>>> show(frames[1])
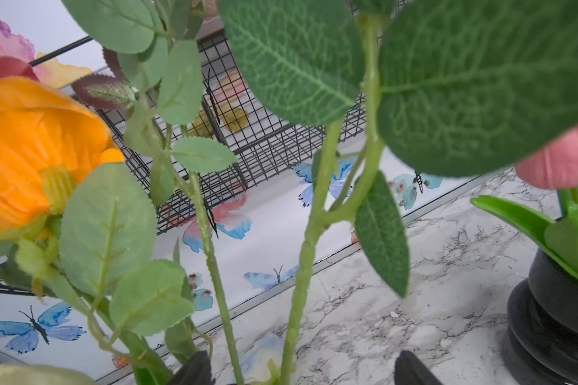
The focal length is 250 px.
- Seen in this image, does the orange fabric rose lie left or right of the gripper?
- left
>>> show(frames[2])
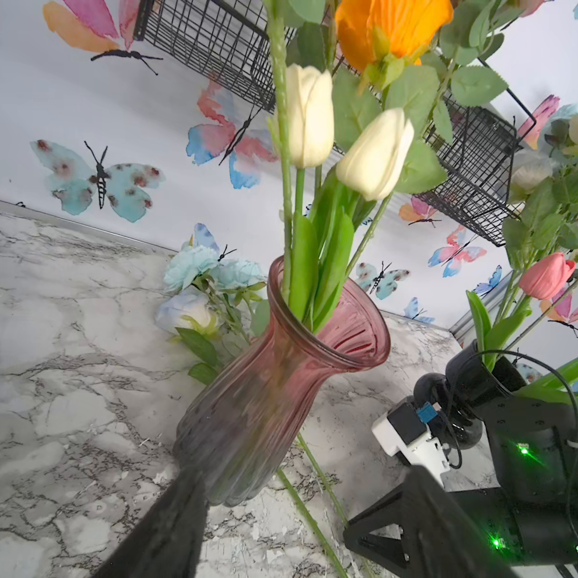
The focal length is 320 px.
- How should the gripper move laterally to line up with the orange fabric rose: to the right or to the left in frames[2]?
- right
